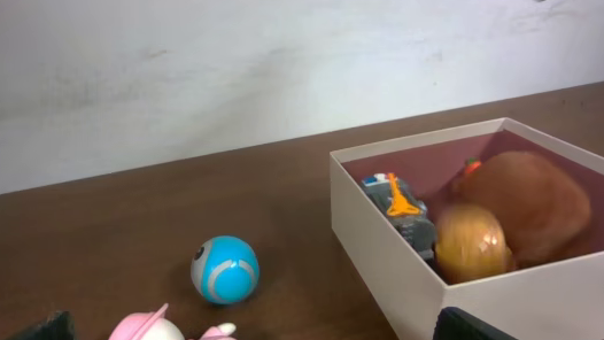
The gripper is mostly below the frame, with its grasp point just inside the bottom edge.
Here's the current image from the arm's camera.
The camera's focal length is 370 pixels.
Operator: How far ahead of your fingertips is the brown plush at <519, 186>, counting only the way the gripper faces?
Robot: 20.5 centimetres ahead.
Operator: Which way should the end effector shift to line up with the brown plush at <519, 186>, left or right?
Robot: The brown plush at <519, 186>? right.
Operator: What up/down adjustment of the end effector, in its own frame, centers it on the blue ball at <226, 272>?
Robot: The up/down offset of the blue ball at <226, 272> from the tool axis, in the end effector's frame, is 11.6 centimetres down.
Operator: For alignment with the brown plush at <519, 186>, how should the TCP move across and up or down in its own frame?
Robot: Move the gripper 21.3 centimetres right and 5.3 centimetres down.
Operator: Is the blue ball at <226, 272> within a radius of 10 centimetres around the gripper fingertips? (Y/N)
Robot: N
